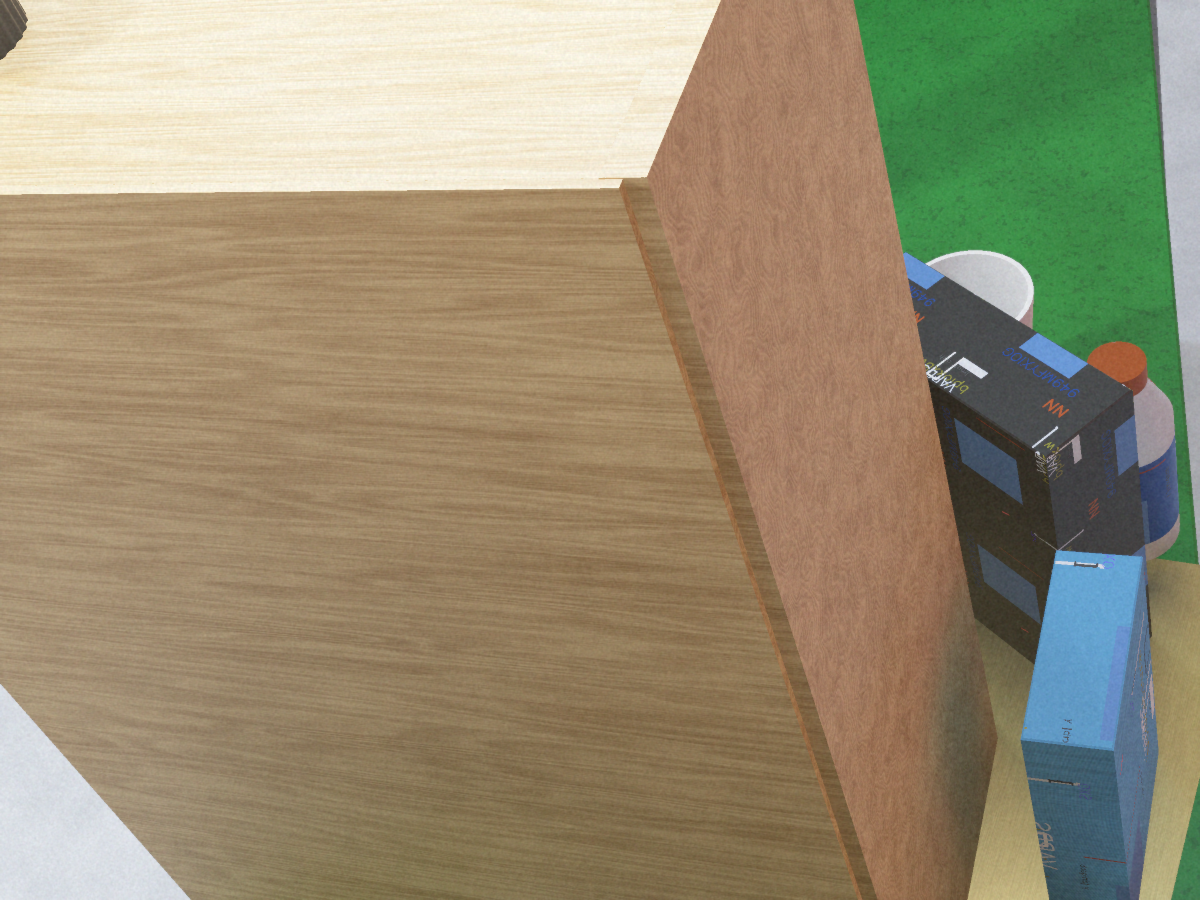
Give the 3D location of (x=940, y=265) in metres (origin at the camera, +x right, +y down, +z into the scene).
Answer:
(0.204, -0.111, 1.068)

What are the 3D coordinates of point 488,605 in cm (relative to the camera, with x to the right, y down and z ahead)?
(-3.9, 5.5, 62.8)

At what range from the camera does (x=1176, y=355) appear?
1.101 m

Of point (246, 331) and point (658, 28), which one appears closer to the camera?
point (658, 28)

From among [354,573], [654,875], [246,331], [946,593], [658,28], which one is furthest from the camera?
[946,593]

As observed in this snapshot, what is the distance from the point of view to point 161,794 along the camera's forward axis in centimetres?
84.9

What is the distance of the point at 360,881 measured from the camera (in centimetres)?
85.8

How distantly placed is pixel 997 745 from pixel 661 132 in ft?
1.899

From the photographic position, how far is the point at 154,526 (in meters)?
0.655

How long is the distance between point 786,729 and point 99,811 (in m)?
1.450

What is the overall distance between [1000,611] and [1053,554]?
0.347ft

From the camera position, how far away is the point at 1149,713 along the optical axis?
0.870m

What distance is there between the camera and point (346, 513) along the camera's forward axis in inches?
24.00

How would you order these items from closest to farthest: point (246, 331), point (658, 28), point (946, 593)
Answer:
point (658, 28) < point (246, 331) < point (946, 593)

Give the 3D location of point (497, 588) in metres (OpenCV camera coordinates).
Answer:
(-0.036, 0.048, 0.618)

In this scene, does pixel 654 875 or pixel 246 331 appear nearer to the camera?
pixel 246 331

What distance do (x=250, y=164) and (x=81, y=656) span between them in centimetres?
32.8

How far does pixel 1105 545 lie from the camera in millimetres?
891

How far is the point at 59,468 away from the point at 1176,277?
162.9 cm

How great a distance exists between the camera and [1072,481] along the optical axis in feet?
2.762

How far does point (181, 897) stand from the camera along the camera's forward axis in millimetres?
1813

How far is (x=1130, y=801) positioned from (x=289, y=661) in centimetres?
38.9
